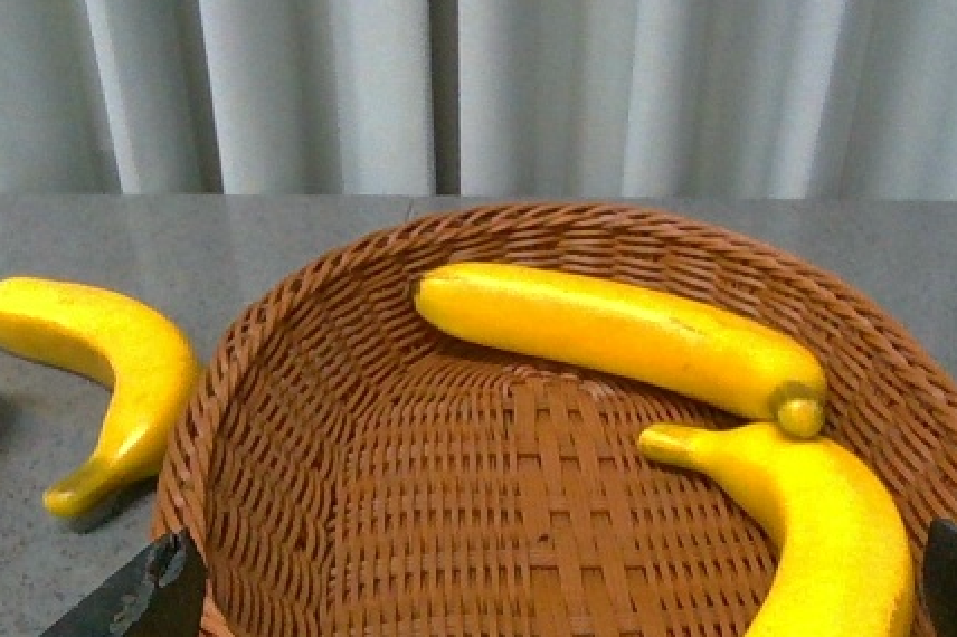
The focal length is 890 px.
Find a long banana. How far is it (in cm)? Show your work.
Position in the image: (698, 349)
Edges: (425, 274), (824, 391)
Size in the image = √((824 − 425)² + (391 − 274)²) = 416 px
Real size ≈ 17.2 cm
Distance from the camera = focal length × real size / size in the image = 890 × 17.2 / 416 = 36.8 cm
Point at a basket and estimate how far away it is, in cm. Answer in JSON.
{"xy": [475, 611], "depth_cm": 27.9}
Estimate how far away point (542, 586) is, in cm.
28.8
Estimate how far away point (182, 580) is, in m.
0.09
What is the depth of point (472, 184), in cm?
64.3
